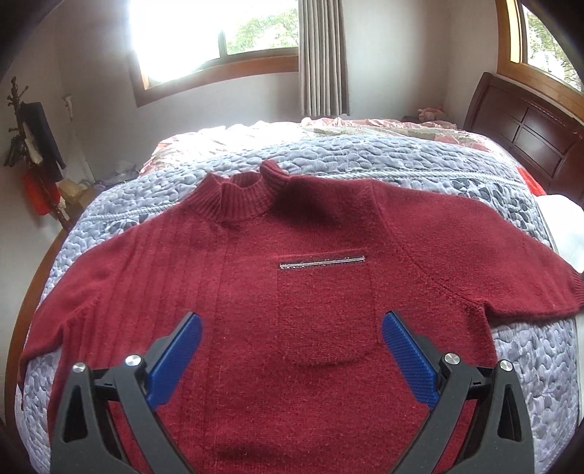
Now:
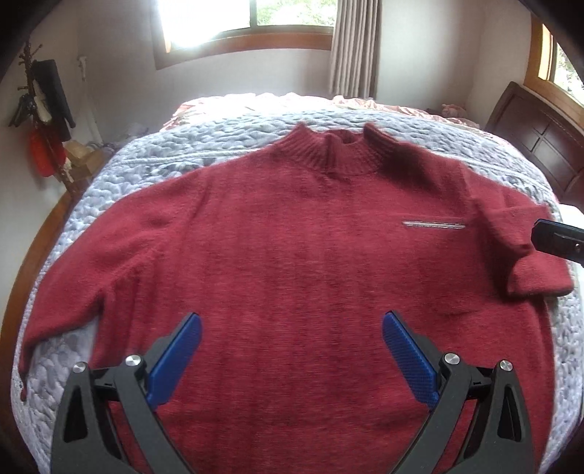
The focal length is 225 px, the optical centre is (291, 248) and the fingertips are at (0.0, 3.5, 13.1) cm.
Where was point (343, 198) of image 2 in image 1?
[229, 246]
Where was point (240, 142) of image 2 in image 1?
[167, 197]
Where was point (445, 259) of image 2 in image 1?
[319, 303]
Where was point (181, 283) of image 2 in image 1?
[108, 323]
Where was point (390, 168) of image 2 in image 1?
[279, 206]
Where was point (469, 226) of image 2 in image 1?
[370, 258]
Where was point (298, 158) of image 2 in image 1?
[201, 210]
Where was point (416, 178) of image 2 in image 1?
[308, 212]
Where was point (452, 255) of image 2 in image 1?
[332, 296]
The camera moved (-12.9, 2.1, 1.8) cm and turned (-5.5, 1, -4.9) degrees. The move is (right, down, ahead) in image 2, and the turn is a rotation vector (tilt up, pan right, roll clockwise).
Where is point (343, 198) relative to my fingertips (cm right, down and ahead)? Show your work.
In image 1: (229, 246)
Lens distortion: small
Without the rotation = (229, 246) rotated by (5.5, -1, 4.9) degrees = (226, 219)
Parallax in x = 226 - 343 = -117 px
Pixels from centre = 226 - 291 = -65 px
Depth = (focal length * move right - pixels from centre * move ahead) / parallax = (225 * (-12.9) - (-65) * 1.8) / (-117) = (-2902.5 - (-117)) / (-117) = -2785.5 / (-117) = 23.8 cm
Right of the camera: about 5.7 cm
Down from the camera: about -5.5 cm
From the fingertips = (right, down, depth) - fingertips = (5.7, -5.5, 23.8) - (0.0, 3.5, 13.1) = (5.7, -9.0, 10.7) cm
Would closing now pinch that exact spot? no
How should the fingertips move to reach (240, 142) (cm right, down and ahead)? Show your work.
In image 1: (167, 197)
Lens distortion: too large to triangulate
Depth by eye: about 29.8 cm
Right of the camera: about -7.5 cm
Down from the camera: about -15.5 cm
From the fingertips = (right, down, depth) - fingertips = (-7.5, -15.5, 29.8) - (0.0, 3.5, 13.1) = (-7.5, -19.0, 16.7) cm
Would closing now pinch that exact spot? no
